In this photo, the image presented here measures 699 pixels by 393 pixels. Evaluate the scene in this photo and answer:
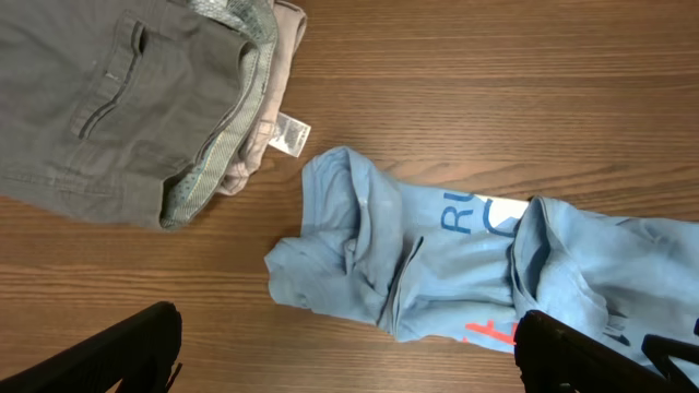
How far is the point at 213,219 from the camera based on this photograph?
1.255ft

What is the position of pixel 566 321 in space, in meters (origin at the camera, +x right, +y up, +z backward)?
(0.196, -0.113, -0.320)

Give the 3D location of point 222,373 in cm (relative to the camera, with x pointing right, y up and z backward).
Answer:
(-13.8, -18.9, -37.7)

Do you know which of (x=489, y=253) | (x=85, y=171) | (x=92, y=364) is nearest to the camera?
(x=92, y=364)

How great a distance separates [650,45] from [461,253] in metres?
0.303

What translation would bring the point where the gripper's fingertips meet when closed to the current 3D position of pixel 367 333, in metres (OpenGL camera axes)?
(0.018, -0.110, -0.279)

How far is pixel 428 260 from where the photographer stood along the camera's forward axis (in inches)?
13.49

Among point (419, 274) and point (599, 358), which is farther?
point (419, 274)

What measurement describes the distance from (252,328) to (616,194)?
1.348 feet

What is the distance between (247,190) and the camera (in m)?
0.382

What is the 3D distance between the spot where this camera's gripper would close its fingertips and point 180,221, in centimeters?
24.0

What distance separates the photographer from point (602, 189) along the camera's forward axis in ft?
1.219

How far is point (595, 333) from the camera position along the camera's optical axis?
32.3 cm

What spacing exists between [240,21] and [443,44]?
8.26 inches

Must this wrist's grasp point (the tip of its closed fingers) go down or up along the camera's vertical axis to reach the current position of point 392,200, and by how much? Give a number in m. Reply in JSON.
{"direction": "up", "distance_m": 0.031}

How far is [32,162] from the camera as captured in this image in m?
0.293

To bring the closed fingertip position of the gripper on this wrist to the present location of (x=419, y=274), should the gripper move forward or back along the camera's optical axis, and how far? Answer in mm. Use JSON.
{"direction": "forward", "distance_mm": 225}

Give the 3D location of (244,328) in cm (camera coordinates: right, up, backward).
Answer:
(-11.4, -14.0, -37.8)

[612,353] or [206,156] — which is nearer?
[612,353]

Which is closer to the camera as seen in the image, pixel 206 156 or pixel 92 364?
pixel 92 364

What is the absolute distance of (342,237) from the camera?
0.363 metres

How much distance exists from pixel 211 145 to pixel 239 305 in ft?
0.569

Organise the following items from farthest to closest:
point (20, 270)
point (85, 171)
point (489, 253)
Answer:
point (20, 270) → point (489, 253) → point (85, 171)

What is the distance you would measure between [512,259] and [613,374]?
12.23 inches

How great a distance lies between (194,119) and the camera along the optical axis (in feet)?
1.005

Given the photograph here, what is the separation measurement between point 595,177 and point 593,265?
0.093 metres

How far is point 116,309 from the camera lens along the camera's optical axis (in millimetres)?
383
